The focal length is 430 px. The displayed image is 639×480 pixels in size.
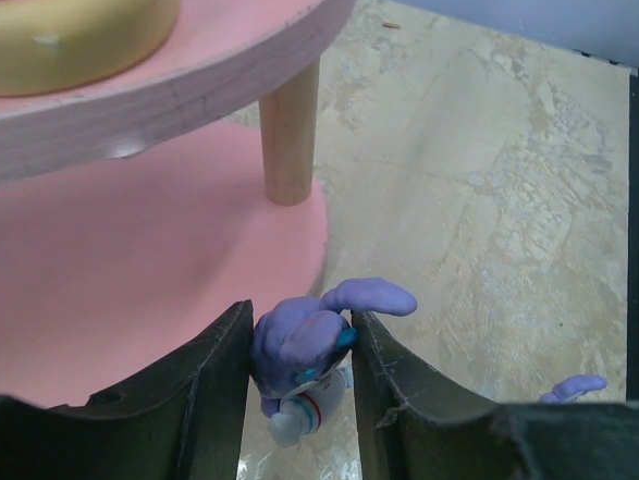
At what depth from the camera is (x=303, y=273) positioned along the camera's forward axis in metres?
0.244

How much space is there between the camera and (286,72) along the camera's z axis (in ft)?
0.332

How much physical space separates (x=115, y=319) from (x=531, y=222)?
0.925ft

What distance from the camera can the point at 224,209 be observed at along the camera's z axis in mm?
265

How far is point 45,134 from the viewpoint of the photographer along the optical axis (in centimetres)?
7.9

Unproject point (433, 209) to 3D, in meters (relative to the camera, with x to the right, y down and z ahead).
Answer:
(0.084, -0.022, 0.310)

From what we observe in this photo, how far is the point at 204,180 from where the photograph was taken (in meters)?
0.276

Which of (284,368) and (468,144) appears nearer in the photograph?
(284,368)

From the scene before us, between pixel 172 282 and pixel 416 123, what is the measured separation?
23.8cm

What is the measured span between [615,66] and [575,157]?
15.4cm

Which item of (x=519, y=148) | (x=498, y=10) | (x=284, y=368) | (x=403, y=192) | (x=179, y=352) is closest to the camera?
(x=179, y=352)

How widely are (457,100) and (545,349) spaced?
0.746 feet

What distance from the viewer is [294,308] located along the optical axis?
12.7 centimetres

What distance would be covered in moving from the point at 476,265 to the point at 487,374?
2.93 inches

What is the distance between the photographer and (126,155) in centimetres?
8.9

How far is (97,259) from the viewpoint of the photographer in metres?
0.242

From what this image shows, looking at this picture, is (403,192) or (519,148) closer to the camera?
(403,192)

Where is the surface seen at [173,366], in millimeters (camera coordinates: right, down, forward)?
(-31, 27, 90)

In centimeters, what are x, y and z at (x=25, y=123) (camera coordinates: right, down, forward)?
(-5.2, -2.1, 7.6)

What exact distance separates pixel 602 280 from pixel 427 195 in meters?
0.133

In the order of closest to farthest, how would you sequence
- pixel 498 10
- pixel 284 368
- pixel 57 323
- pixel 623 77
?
1. pixel 284 368
2. pixel 57 323
3. pixel 623 77
4. pixel 498 10

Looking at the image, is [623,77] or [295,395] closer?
[295,395]

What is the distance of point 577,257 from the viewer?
0.294 meters
